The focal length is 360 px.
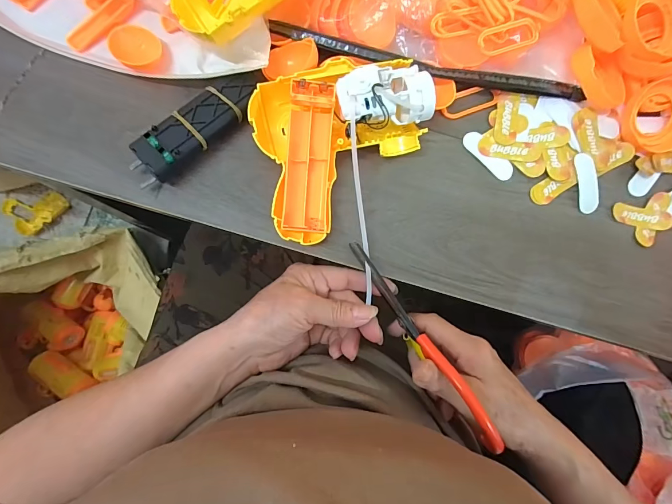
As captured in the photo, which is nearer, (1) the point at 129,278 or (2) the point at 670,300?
(2) the point at 670,300

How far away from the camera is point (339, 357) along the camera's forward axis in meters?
0.280

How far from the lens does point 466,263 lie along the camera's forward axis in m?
0.296

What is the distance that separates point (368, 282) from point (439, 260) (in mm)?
64

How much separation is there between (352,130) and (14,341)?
3.027 ft

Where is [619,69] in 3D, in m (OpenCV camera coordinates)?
(0.245, -0.158, 0.311)

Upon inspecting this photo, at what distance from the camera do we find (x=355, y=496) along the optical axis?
0.512 feet

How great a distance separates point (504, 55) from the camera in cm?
30.1

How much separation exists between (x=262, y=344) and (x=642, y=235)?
0.330 metres

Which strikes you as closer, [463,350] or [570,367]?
[463,350]

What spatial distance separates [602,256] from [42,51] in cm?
48.8

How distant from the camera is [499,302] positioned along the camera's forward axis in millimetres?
294

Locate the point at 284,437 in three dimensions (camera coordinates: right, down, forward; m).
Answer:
(-0.026, 0.095, 0.185)

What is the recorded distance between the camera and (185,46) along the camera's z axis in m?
0.292

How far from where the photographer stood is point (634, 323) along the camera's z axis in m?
0.301

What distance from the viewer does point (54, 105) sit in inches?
11.18

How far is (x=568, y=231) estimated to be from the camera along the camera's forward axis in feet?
1.006

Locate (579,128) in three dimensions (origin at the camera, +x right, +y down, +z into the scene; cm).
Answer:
(20.8, -10.6, 30.8)

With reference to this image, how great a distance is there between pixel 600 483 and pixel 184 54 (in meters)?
0.434

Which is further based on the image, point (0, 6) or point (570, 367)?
point (570, 367)

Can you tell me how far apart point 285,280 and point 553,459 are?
0.221 m

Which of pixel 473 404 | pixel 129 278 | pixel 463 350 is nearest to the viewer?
pixel 473 404

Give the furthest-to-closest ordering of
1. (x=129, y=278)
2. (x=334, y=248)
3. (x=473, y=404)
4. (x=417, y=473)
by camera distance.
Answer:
(x=129, y=278)
(x=334, y=248)
(x=473, y=404)
(x=417, y=473)
